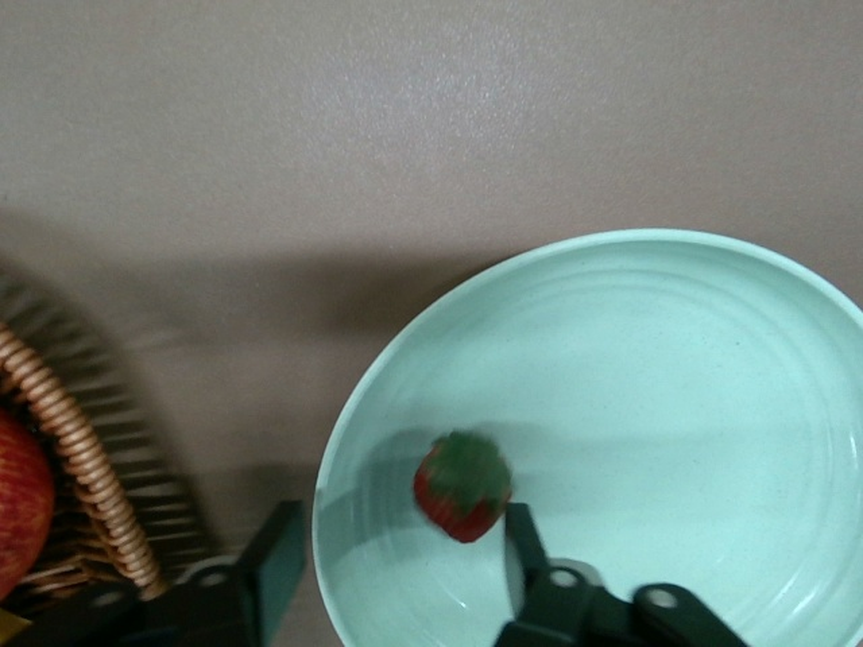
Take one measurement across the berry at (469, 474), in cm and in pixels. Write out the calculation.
Real size: about 3.3 cm
Opposite edges: (433, 521), (495, 443)
Size in pixels = sqrt((495 - 433)^2 + (521 - 443)^2) = 100 px
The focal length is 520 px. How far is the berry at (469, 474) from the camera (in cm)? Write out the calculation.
Depth = focal length * real size / size in pixels = 520 * 3.3 / 100 = 17.2 cm
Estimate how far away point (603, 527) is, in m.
0.191
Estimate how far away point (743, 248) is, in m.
0.145
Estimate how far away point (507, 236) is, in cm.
16.8
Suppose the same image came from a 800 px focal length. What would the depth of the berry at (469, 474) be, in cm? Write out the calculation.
Depth = focal length * real size / size in pixels = 800 * 3.3 / 100 = 26.4 cm
